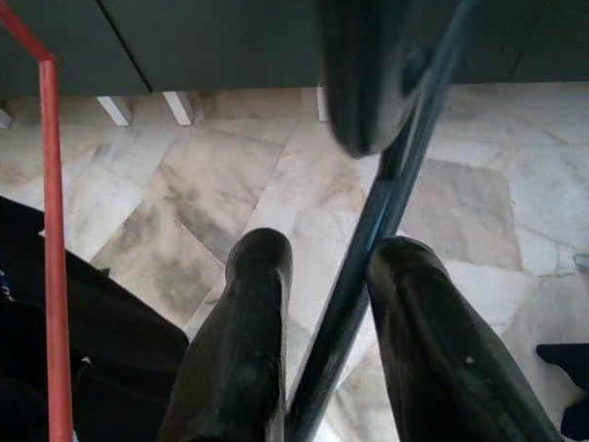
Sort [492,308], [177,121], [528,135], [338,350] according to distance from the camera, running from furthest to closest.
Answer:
[177,121] → [528,135] → [492,308] → [338,350]

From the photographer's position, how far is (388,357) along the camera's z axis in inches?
3.18

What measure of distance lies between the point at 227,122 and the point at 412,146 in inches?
40.31

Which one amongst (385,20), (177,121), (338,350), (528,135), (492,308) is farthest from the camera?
(177,121)

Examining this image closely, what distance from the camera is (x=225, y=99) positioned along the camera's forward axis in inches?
43.55

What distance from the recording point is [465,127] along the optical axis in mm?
968

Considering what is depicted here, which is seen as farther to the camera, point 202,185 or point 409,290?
point 202,185

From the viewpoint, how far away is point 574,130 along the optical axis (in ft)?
3.043

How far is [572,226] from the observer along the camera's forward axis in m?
0.828

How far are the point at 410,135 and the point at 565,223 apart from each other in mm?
925

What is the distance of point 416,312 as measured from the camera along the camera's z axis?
0.068 m

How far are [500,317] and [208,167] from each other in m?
0.746

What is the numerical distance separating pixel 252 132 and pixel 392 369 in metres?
1.007

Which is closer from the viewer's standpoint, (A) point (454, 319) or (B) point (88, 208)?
(A) point (454, 319)

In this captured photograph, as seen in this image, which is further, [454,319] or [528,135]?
[528,135]

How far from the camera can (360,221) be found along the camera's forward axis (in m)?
0.104

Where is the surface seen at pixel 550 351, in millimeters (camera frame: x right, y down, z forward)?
(471, 240, 712)

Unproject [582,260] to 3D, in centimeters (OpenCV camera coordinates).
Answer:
(59.2, 8.0, 79.5)

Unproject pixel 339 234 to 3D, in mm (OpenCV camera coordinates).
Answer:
(101, 32, 880)

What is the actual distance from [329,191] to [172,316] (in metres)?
0.448

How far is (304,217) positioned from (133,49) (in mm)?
490

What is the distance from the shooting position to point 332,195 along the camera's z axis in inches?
36.47

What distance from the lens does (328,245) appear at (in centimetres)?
87.2
